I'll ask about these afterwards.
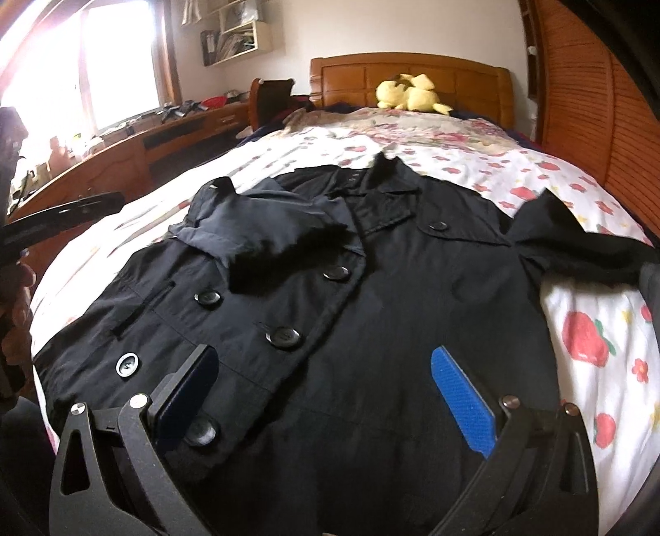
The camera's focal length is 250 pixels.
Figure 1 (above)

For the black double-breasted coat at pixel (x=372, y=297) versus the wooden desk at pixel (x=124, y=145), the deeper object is the wooden desk.
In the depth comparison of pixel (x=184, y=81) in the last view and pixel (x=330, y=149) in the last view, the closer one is pixel (x=330, y=149) in the last view.
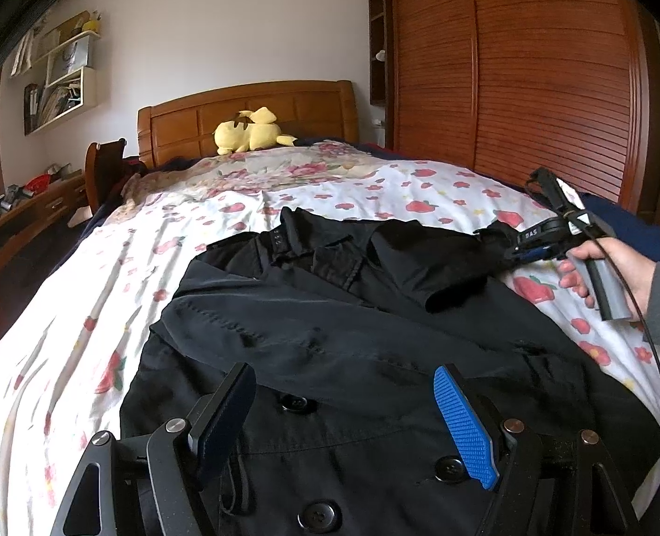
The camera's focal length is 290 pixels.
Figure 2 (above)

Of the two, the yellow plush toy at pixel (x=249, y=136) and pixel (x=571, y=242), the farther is the yellow plush toy at pixel (x=249, y=136).
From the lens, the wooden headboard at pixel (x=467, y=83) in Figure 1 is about 1065 millimeters away.
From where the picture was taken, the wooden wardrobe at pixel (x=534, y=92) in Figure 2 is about 689 millimeters away.
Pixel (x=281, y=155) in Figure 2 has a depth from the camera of 1262 millimeters.
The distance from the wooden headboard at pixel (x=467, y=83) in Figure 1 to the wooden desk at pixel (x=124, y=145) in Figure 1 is 1983 millimeters.
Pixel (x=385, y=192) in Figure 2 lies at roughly 592 millimeters from the camera.
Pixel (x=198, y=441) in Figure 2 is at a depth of 64 millimeters.
